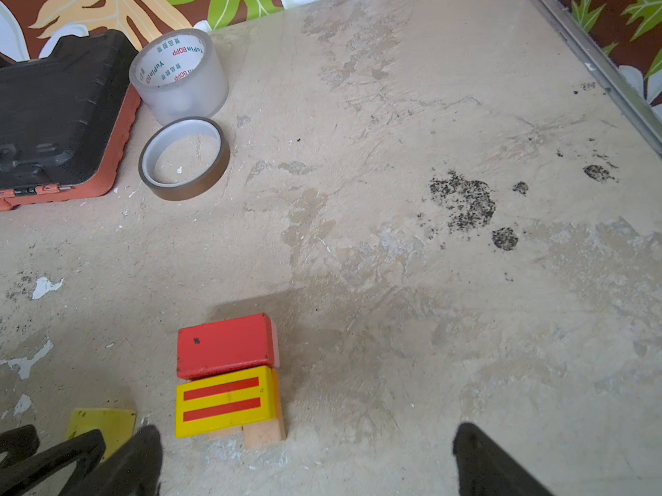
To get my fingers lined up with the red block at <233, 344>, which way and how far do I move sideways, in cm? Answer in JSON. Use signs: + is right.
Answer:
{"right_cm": -4.3}
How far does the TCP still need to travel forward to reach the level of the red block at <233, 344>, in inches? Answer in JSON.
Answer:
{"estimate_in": 3.7}
